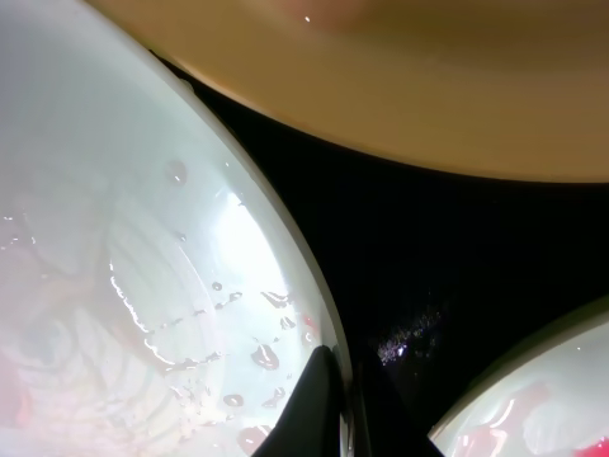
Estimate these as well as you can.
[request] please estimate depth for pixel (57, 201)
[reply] 97mm, roughly.
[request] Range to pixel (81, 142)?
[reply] 89mm, roughly.
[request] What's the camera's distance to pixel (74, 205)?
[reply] It's 96mm away.
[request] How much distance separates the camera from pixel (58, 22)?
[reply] 78mm from the camera.
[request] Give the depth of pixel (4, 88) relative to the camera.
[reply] Close to 86mm.
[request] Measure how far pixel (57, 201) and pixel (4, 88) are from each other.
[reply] Roughly 25mm in a straight line.
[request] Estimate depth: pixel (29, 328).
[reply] It's about 115mm away.
